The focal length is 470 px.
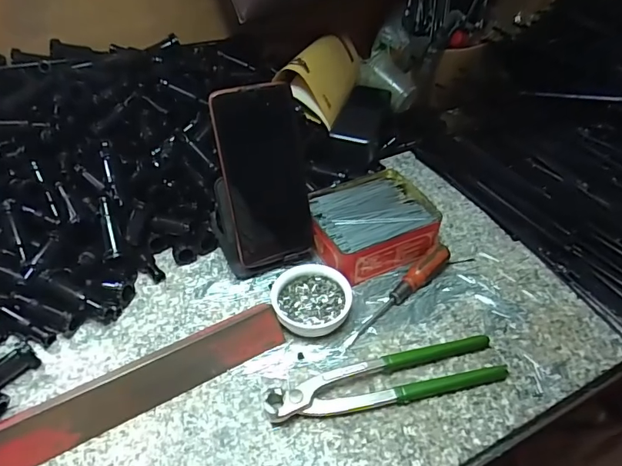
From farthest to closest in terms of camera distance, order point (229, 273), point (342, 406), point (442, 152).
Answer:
point (442, 152), point (229, 273), point (342, 406)

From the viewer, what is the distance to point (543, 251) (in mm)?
501

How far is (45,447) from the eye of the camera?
13.64 inches

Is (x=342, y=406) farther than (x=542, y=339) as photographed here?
No

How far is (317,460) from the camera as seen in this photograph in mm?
348

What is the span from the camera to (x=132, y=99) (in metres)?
0.543

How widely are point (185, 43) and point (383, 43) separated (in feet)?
0.992

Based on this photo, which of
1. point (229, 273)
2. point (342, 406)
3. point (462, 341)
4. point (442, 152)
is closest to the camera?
point (342, 406)

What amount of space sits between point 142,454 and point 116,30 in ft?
1.731

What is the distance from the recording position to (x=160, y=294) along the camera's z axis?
465mm

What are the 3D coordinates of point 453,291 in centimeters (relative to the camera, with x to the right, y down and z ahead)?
(14.3, 5.9, 46.6)

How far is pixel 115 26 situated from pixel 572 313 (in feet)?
2.098

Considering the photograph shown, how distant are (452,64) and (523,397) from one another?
0.512 metres

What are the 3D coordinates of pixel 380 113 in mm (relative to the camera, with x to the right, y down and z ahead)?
(88, -151, 588)

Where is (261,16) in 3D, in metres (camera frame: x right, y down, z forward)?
(-0.061, -0.264, 0.569)

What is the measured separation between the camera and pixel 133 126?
1.790 ft

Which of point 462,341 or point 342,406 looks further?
point 462,341

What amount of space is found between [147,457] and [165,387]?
0.053m

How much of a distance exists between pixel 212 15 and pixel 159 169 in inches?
11.03

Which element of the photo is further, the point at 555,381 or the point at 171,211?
the point at 171,211

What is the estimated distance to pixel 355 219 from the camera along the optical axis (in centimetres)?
49.0

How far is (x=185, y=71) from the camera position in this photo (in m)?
0.601

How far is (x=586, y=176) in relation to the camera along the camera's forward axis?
0.517 meters
